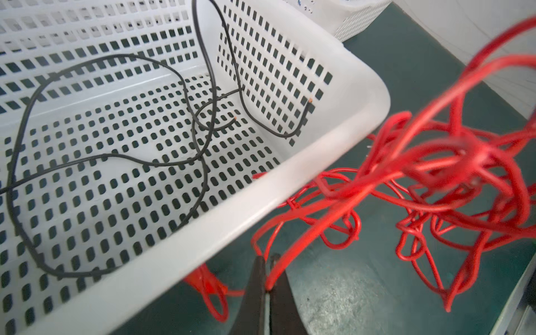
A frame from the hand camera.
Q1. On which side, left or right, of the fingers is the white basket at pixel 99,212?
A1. left

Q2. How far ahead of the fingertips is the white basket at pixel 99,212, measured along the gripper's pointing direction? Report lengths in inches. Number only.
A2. 2.9

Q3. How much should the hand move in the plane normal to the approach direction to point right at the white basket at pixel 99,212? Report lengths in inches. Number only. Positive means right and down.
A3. (-5.9, 1.1)

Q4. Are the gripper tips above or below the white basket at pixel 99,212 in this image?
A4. below

